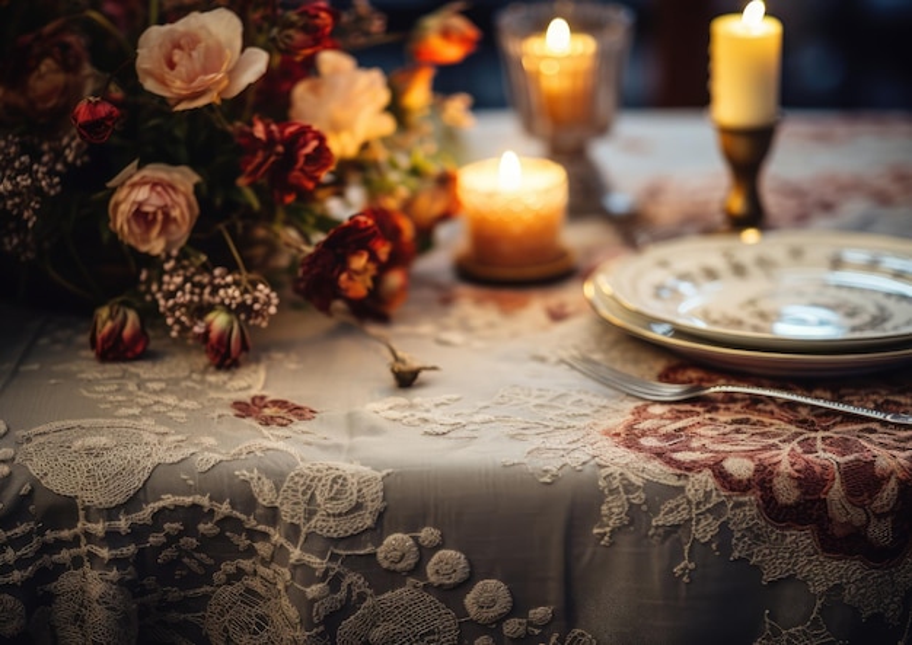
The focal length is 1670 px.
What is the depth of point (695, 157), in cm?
147.3
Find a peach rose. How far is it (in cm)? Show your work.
Pixel: (198, 60)
Opposite edges: (136, 64), (268, 54)
Apparent span = √((268 - 136)² + (64 - 54)²) = 132 px
Actual span ≈ 7.9 cm
Distance from the camera = focal length × actual span / apparent span = 1670 × 7.9 / 132 = 99.9 cm
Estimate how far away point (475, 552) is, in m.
0.907
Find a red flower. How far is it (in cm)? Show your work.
Pixel: (360, 265)
Opposite edges: (308, 300), (413, 229)
Apparent span = √((413 - 308)² + (300 - 229)²) = 127 px
Actual span ≈ 8.0 cm
Distance from the camera = focal length × actual span / apparent span = 1670 × 8.0 / 127 = 105.2 cm
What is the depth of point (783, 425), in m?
0.946
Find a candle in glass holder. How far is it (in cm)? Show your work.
Pixel: (513, 219)
Opposite edges: (509, 152), (517, 280)
Apparent span = √((517 - 509)² + (280 - 152)²) = 128 px
Actual span ≈ 9.2 cm
Distance from the camera = focal length × actual span / apparent span = 1670 × 9.2 / 128 = 120.0 cm
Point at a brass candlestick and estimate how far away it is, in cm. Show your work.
Pixel: (745, 172)
Opposite edges: (742, 229), (746, 128)
Apparent span = √((746 - 742)² + (229 - 128)²) = 101 px
Actual span ≈ 7.4 cm
Distance from the camera = focal length × actual span / apparent span = 1670 × 7.4 / 101 = 122.4 cm
